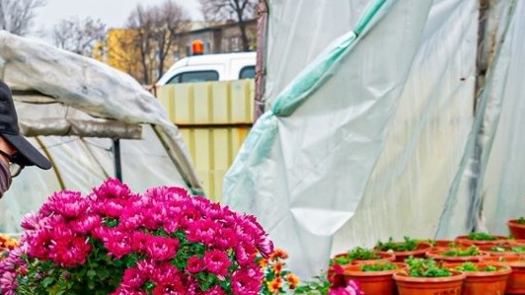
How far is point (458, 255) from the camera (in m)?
4.76
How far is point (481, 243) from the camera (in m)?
5.34
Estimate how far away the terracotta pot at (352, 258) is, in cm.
450.0
